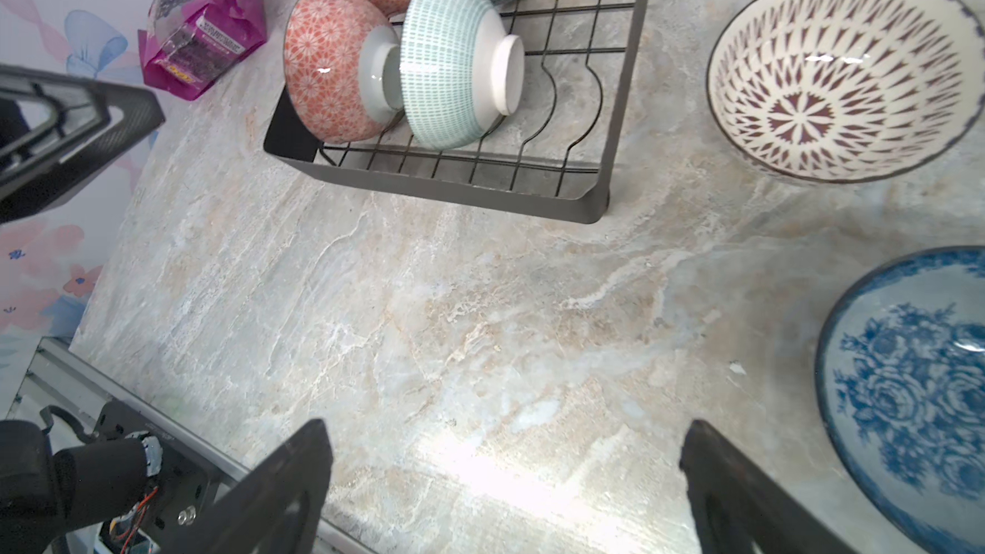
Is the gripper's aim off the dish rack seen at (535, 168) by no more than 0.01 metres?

No.

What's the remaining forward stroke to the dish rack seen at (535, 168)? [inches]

Something like 9.2 inches.

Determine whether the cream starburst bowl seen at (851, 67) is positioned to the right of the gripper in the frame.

Yes.

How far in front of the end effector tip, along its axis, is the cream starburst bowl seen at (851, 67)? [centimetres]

Something like 17.7 centimetres.

